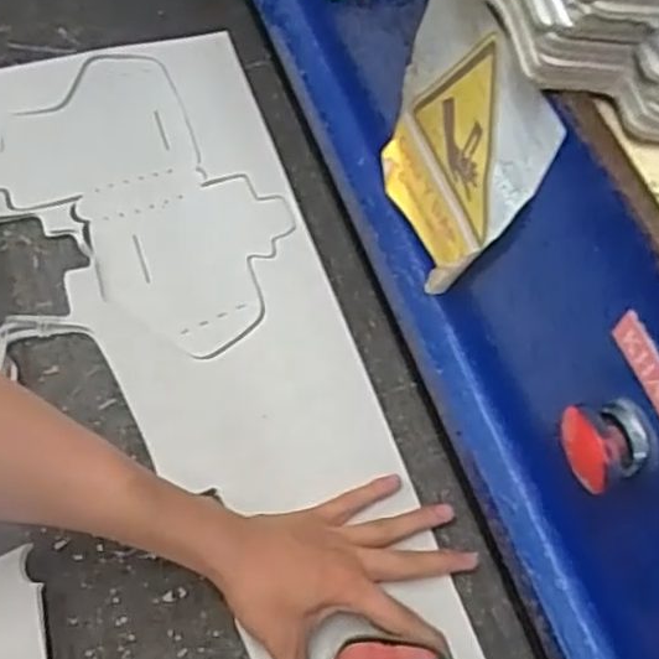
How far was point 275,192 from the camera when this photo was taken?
2.296ft

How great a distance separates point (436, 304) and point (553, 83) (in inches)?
7.79

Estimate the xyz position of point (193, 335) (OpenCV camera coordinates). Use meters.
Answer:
(-0.106, 0.005, 0.629)

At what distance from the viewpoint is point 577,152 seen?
0.335 meters

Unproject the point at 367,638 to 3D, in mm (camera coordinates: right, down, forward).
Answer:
(24, 194, 497)

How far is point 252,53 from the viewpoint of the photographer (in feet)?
2.549

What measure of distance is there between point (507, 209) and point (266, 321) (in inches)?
11.22

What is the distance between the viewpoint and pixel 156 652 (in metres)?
0.516

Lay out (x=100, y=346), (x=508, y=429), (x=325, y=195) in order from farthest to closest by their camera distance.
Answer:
(x=325, y=195), (x=100, y=346), (x=508, y=429)

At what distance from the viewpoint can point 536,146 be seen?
36.0 centimetres

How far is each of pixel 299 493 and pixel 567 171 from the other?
1.027 ft

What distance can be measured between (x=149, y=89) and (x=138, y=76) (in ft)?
0.066

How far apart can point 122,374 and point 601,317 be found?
38.0cm

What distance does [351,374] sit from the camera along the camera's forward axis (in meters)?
0.621

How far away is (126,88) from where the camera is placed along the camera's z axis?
748 millimetres

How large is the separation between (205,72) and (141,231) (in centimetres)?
19.5

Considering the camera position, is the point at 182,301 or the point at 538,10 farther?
the point at 182,301

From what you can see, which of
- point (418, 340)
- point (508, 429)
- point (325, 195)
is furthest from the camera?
point (325, 195)

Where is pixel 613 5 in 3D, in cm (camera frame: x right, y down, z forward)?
(10.5, -11.9, 29.9)

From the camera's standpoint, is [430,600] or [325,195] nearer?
[430,600]

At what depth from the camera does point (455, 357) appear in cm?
49.0

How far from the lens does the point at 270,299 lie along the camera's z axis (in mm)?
654
